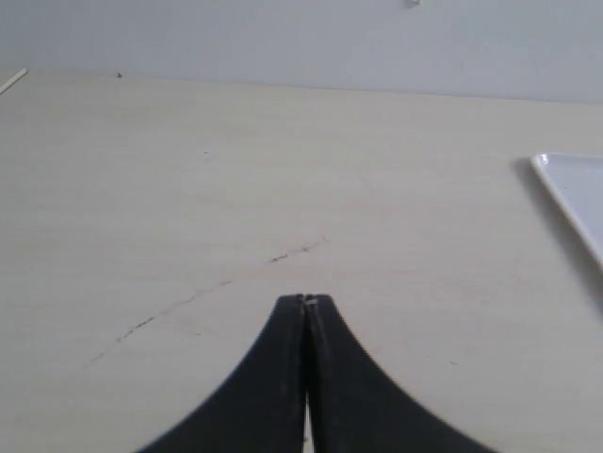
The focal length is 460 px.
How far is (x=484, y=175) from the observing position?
49.5 cm

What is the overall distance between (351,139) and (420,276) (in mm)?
219

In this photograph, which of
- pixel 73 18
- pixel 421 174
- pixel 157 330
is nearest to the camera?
pixel 157 330

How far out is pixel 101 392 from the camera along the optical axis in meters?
0.275

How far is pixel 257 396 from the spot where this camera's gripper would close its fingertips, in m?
0.048

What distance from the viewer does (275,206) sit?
42.8 centimetres

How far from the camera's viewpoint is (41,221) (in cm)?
39.0

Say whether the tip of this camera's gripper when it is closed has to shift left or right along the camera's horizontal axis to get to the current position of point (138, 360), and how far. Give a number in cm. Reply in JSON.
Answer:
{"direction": "left", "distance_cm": 10.3}

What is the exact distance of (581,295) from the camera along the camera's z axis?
363 millimetres

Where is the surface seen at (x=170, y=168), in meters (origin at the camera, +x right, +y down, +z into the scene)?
(-0.130, -0.037, 0.466)

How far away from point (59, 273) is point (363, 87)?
17.99 inches

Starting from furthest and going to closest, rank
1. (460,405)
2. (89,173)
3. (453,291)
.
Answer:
(89,173) → (453,291) → (460,405)

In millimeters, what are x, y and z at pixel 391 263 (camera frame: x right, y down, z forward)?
(74, 47, 377)

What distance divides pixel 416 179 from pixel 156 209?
25.8 centimetres

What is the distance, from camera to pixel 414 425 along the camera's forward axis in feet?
0.210

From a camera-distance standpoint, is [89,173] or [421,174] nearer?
[89,173]

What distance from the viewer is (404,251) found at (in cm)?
39.1

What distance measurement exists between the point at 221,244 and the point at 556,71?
0.527m

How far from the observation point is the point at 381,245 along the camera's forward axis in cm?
39.4

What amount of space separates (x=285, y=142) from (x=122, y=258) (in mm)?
232

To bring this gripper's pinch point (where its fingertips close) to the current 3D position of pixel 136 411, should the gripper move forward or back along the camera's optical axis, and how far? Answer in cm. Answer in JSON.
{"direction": "forward", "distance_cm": 14.7}

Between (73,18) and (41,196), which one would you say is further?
(73,18)

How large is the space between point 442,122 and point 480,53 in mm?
116

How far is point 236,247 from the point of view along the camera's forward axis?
380 millimetres

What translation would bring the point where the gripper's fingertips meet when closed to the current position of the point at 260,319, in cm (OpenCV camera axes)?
(-2.9, 4.8, 20.4)

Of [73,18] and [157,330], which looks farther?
[73,18]

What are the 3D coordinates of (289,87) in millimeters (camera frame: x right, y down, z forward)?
(-14, -165, 647)
